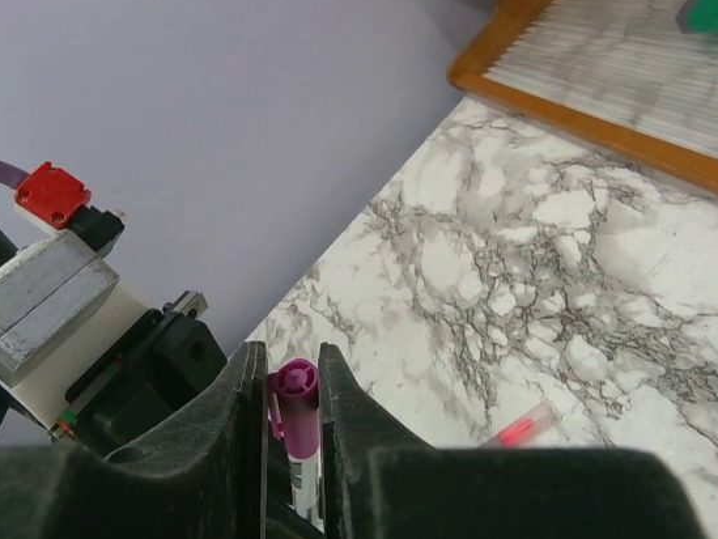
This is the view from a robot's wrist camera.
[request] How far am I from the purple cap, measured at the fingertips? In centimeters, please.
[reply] 1.7cm
